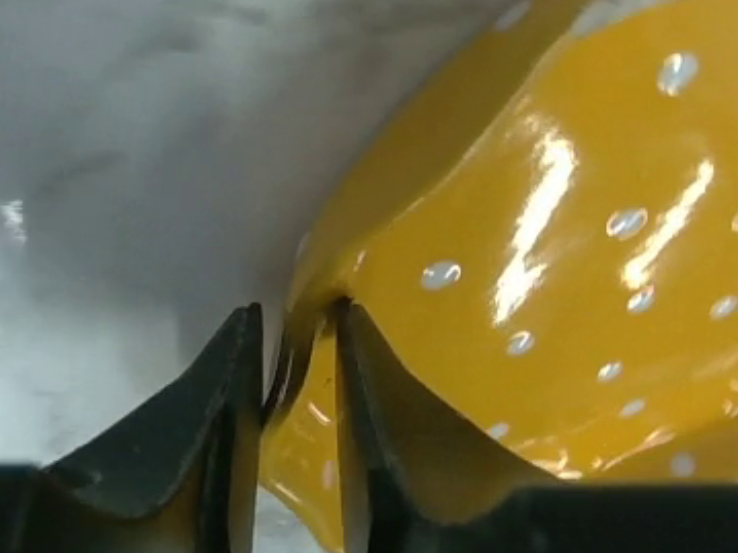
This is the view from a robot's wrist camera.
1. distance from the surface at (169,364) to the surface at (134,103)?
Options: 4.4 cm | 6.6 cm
6.6 cm
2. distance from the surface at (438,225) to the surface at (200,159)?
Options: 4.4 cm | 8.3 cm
4.4 cm
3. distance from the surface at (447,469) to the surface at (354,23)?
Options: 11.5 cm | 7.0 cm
7.0 cm
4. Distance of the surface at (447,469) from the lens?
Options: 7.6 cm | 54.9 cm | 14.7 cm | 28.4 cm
7.6 cm
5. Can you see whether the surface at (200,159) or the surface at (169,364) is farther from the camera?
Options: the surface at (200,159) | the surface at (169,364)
the surface at (169,364)
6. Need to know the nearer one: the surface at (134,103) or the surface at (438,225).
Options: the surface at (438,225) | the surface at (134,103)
the surface at (134,103)
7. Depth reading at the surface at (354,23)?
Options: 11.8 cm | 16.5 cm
11.8 cm
